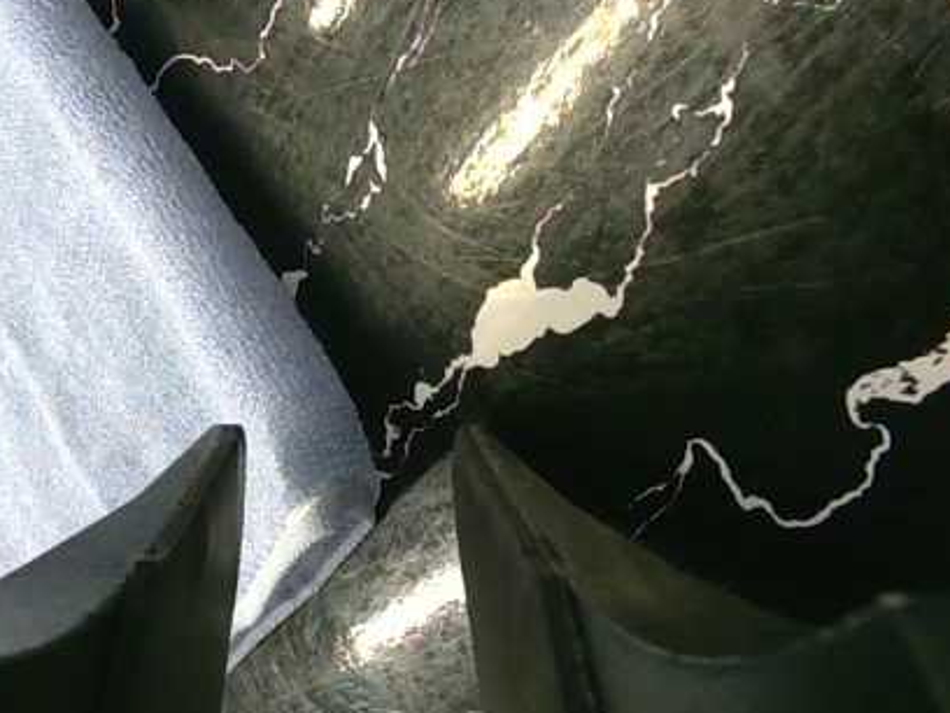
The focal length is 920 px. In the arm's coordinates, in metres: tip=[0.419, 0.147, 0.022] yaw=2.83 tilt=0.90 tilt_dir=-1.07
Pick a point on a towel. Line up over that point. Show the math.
Towel: at (36, 290)
Spot straight below the gripper: (413, 418)
Gap right in the picture ≈ -0.120 m
Gap up in the picture ≈ 0.003 m
Picture right, in the arm's axes = (cos(yaw), sin(yaw)) = (cos(2.83), sin(2.83)) = (-0.952, 0.307)
Picture up, in the arm's axes = (-sin(yaw), cos(yaw)) = (-0.307, -0.952)
Move = gap right × picture right + gap up × picture up = -0.120 × (-0.952, 0.307) + 0.003 × (-0.307, -0.952) = (0.113, -0.040) m
Goal = tip + move = (0.419, 0.147) + (0.113, -0.040) = (0.532, 0.107) m
Length of the move = √(0.113² + (-0.040)²) = 0.120 m
Lined up to begin with (within 0.02 m)? 0.120 ≥ 0.02, so no
